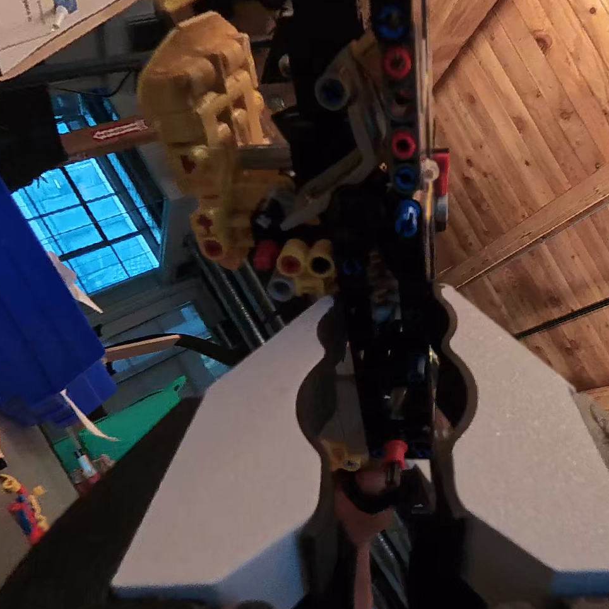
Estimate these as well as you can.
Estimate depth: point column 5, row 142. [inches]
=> 58.6 inches
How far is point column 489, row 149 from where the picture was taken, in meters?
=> 3.264 meters
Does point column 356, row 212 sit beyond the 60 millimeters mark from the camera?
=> yes
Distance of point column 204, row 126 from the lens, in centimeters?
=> 12.1 centimeters
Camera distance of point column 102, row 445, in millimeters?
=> 1434 millimeters
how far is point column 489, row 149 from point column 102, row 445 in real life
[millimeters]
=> 2897 millimeters
